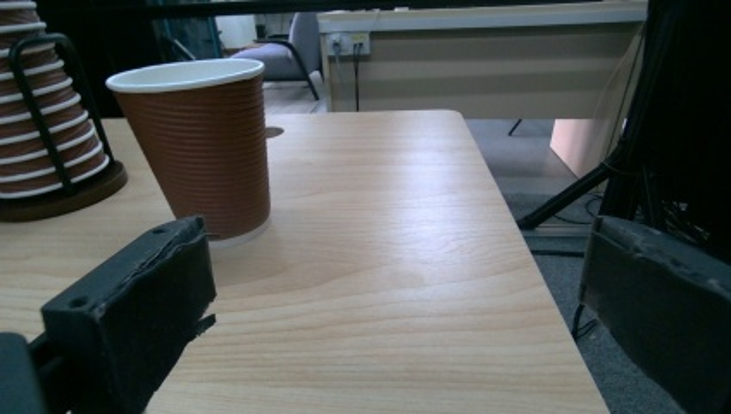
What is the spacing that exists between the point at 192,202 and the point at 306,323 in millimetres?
108

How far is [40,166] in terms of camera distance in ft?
0.96

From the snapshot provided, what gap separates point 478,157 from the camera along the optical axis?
0.37 meters

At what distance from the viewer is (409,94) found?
154.2 cm

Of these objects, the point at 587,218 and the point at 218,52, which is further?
the point at 218,52

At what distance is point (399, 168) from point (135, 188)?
245 millimetres

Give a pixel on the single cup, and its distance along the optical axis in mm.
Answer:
(199, 144), 210 mm

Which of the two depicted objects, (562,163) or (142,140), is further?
(562,163)

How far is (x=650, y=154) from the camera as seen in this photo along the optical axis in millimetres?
1156

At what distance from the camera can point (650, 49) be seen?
3.494ft

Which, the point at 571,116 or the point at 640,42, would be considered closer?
the point at 640,42

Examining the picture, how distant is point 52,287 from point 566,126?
211.2 centimetres

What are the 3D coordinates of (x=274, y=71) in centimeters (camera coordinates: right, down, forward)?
(-77.2, -116.5, 322.9)

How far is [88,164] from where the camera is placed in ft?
1.06

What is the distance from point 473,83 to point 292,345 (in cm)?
151.1

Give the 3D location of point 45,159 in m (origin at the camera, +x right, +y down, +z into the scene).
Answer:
(-0.251, -0.037, 0.292)

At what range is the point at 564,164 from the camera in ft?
6.23

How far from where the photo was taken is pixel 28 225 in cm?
29.3
